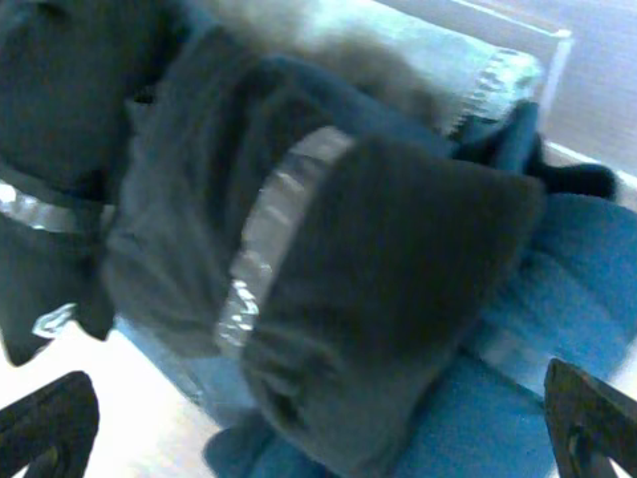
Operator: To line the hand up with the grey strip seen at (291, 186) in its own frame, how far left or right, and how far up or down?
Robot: Left by 3 mm, up by 26 mm
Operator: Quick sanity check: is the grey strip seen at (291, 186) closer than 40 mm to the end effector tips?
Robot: Nope
